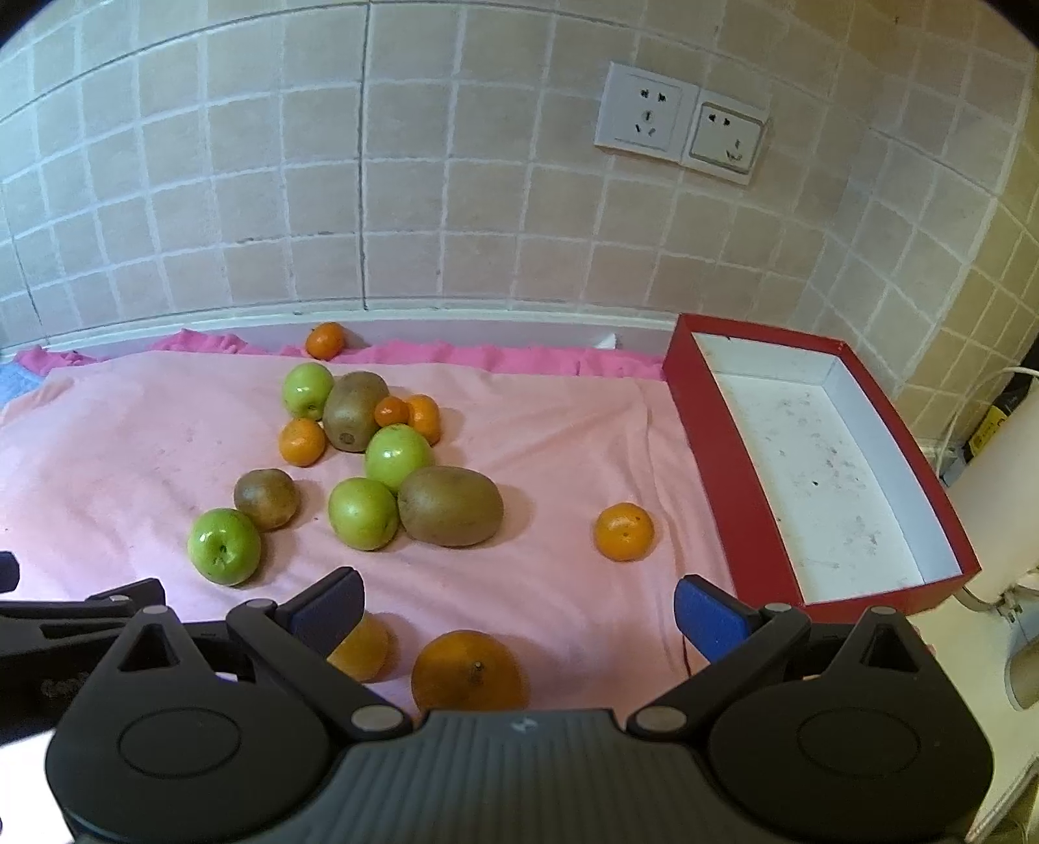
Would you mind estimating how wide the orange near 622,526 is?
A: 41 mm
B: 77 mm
A: 41 mm
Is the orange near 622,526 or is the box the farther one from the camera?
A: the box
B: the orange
A: the box
